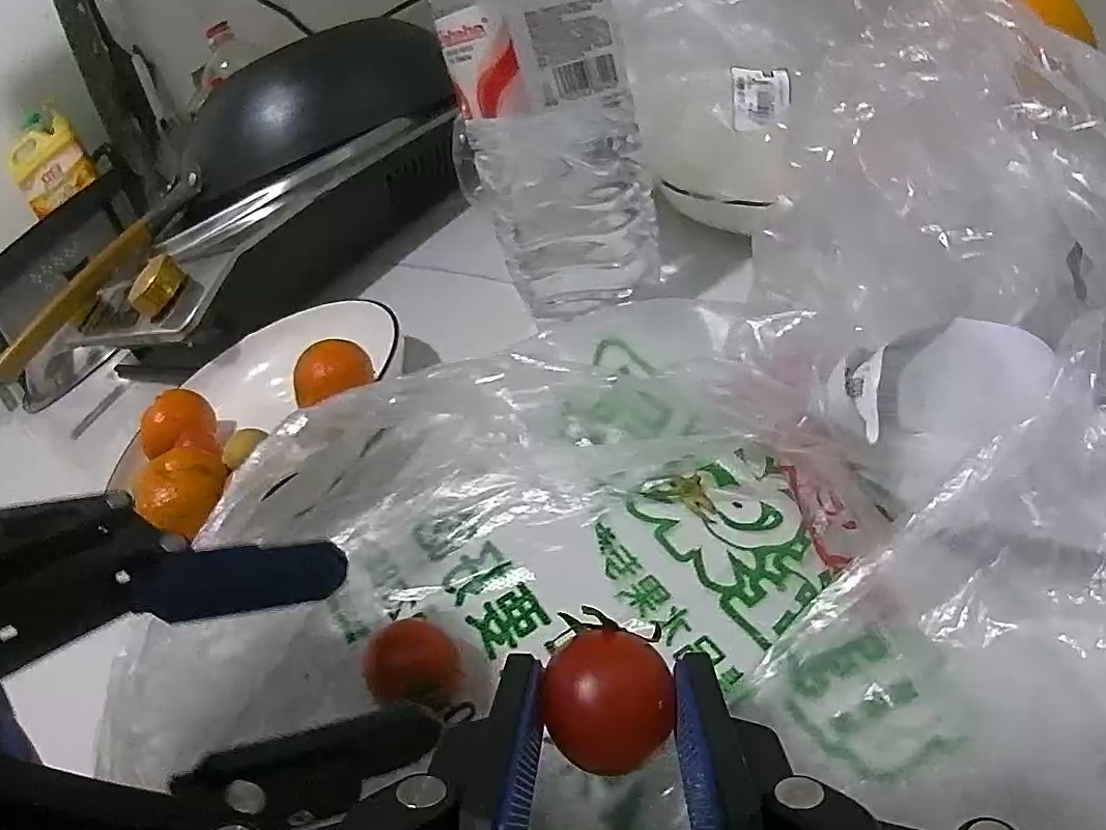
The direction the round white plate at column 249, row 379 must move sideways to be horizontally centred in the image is right.
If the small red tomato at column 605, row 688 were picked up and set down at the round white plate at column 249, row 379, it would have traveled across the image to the left.
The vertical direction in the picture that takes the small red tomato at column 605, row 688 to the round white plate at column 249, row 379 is up.
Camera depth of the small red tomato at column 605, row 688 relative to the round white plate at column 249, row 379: closer.
